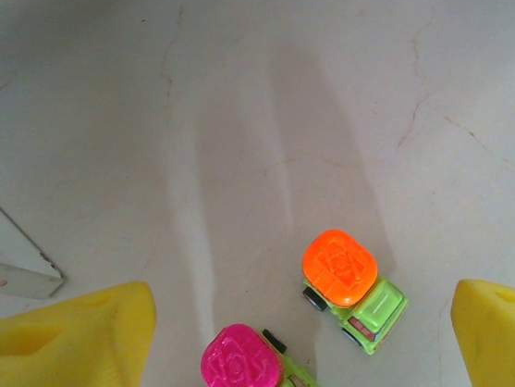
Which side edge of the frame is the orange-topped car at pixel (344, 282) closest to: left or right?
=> right
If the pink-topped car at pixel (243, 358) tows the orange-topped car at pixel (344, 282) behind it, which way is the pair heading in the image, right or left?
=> left
